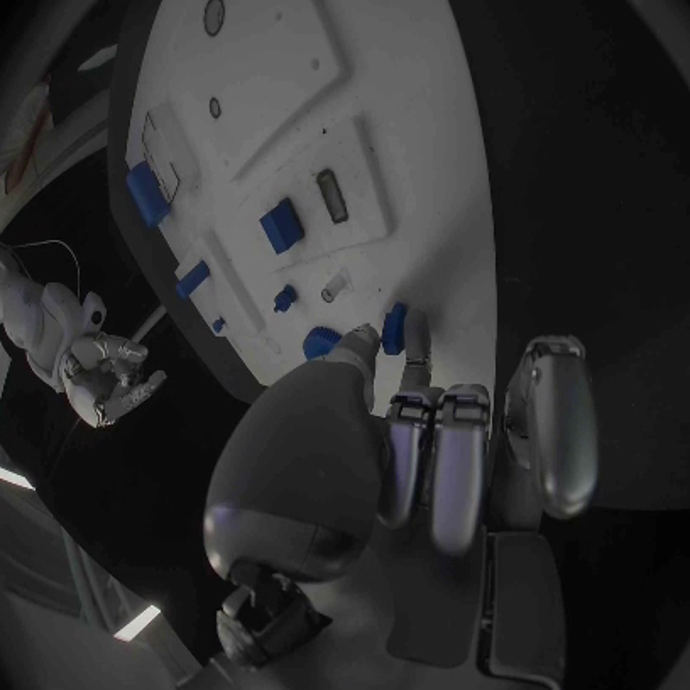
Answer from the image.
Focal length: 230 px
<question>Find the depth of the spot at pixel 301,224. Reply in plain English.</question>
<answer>Close to 13.9 centimetres.</answer>
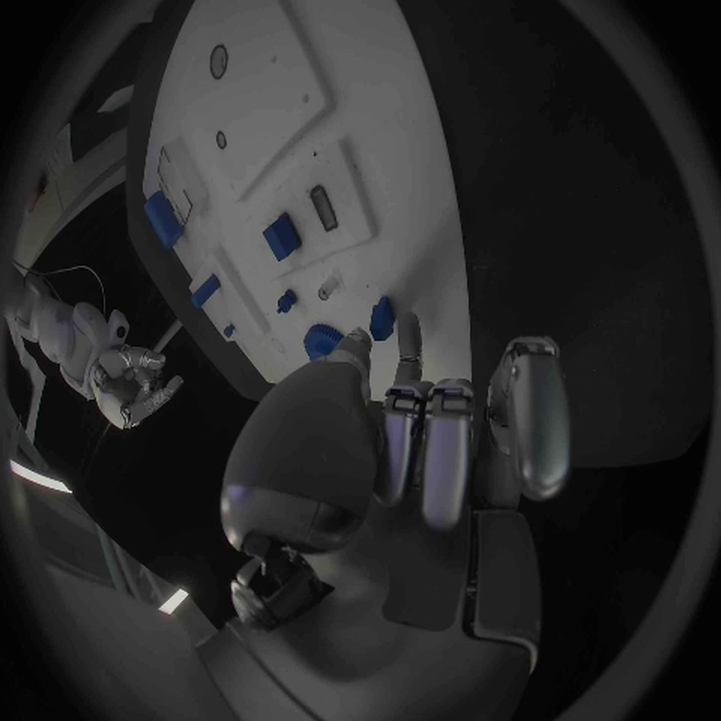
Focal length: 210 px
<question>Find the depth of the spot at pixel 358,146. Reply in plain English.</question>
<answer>Close to 9.1 centimetres.</answer>
